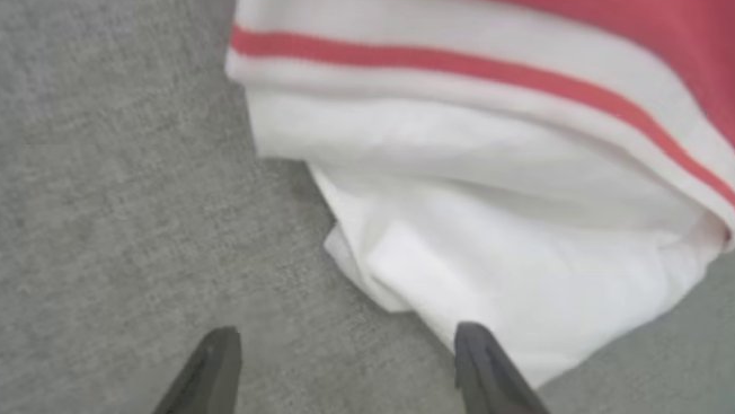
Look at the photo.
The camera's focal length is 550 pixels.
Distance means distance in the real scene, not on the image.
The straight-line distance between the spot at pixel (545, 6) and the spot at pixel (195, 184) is 7.4cm.
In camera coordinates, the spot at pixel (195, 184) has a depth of 10.6cm.
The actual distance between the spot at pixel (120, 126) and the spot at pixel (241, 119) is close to 2.3cm.
